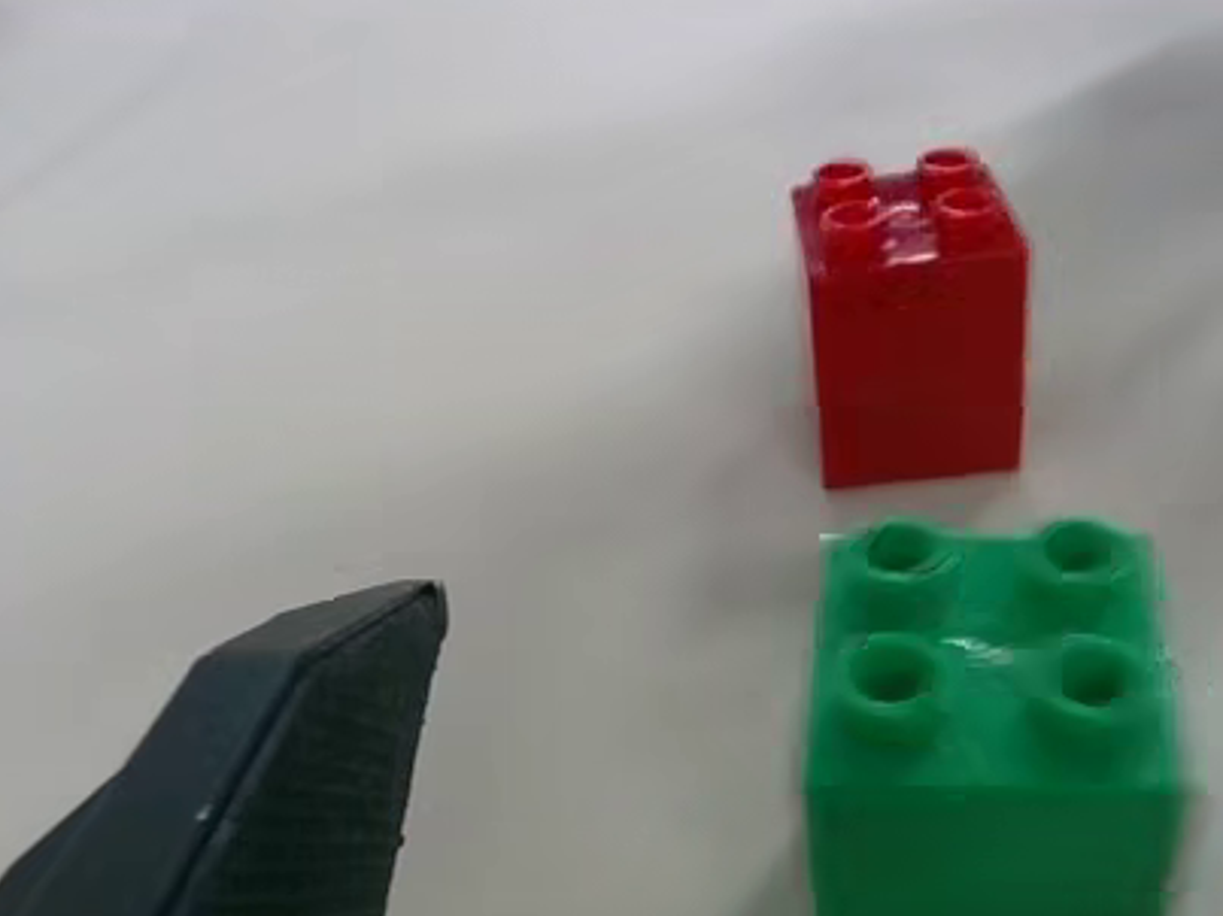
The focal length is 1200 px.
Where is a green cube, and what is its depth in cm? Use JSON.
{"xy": [990, 762], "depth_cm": 10.2}
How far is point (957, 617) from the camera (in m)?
0.118
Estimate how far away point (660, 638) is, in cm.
17.3
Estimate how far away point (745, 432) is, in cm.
21.4
